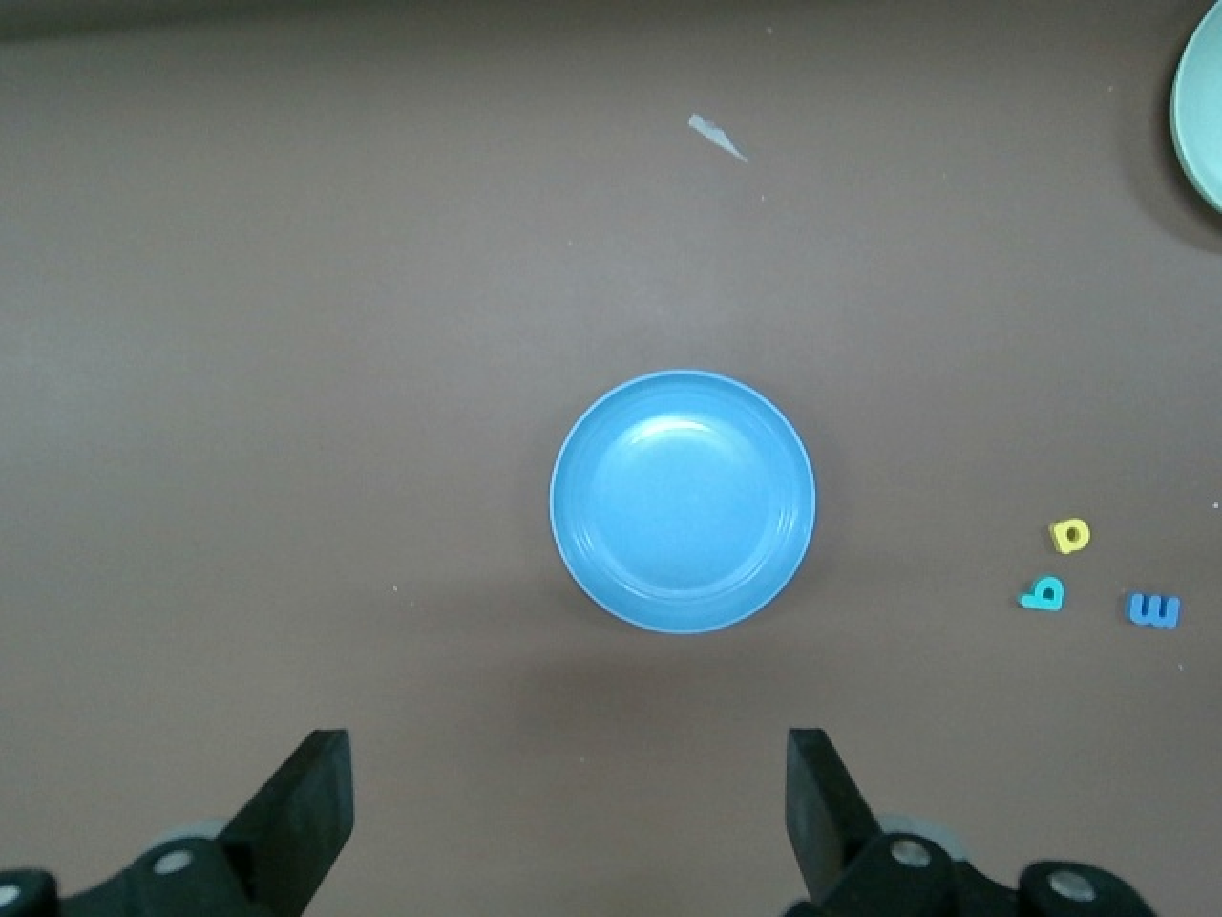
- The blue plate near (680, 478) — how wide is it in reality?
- 19.6 centimeters
